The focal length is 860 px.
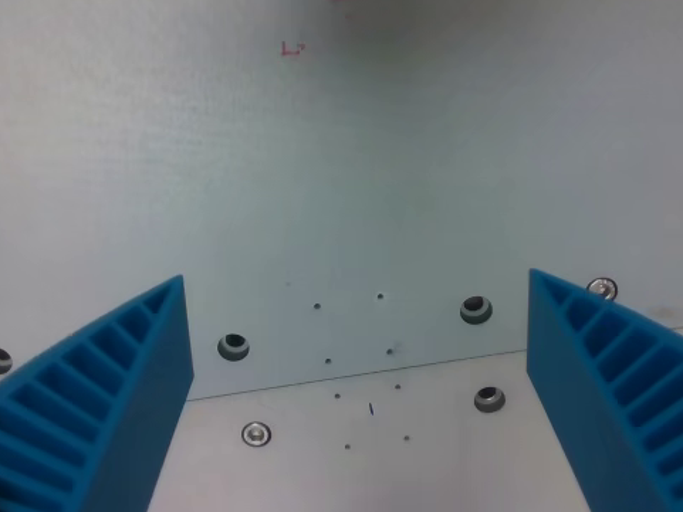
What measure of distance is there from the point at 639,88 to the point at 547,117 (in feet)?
0.126

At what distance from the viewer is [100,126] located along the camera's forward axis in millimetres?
359

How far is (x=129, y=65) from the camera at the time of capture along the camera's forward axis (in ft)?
1.144

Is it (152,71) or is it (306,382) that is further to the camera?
(306,382)

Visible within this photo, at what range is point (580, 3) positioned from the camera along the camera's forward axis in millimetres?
341

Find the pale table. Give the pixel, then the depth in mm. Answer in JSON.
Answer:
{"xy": [359, 165], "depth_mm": 368}

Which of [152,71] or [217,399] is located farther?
[217,399]

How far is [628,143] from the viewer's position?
36.6cm

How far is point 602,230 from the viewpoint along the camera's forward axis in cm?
38.2

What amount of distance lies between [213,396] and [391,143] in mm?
151

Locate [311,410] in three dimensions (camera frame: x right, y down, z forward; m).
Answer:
(-0.014, 0.075, 0.421)

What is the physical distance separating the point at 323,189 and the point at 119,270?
0.099 meters

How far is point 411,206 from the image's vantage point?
376mm

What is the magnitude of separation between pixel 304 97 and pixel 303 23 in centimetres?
3.0

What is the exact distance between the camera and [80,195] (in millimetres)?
372

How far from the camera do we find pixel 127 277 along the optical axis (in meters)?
0.388

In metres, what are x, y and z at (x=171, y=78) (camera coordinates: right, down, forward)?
(-0.069, -0.072, 0.351)
